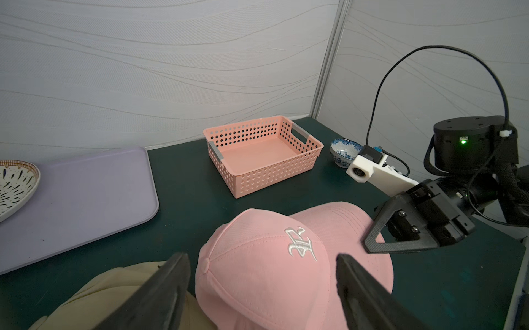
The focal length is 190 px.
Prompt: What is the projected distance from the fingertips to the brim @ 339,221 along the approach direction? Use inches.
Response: 4.5

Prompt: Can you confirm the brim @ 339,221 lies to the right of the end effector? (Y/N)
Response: Y

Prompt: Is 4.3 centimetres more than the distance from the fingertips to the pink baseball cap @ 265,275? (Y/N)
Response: N

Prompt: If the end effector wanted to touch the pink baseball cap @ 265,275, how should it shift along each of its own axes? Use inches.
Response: 0.1 to the right, 2.4 down, 1.3 forward

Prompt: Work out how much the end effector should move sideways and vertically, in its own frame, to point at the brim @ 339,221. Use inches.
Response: 3.9 to the right, 3.3 down

